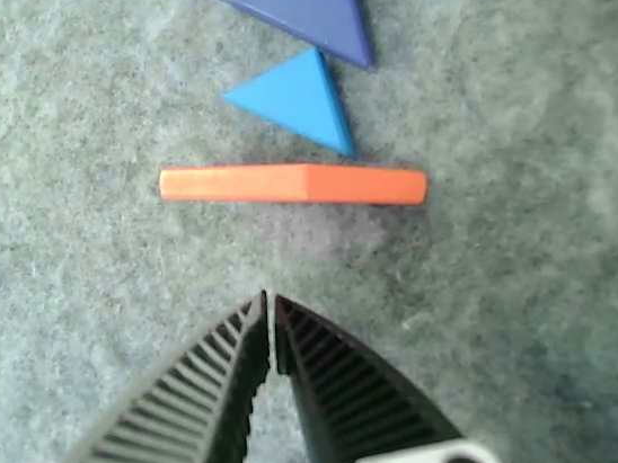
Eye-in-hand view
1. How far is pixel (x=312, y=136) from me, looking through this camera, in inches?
6.5 in
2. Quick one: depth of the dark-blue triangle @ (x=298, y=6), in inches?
6.6 in
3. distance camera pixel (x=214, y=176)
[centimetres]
15.1 cm
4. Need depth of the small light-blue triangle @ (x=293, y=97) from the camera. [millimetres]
167 mm
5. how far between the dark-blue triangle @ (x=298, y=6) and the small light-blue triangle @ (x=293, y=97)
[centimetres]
3.0 cm
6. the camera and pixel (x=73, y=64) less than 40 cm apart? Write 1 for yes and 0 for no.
1
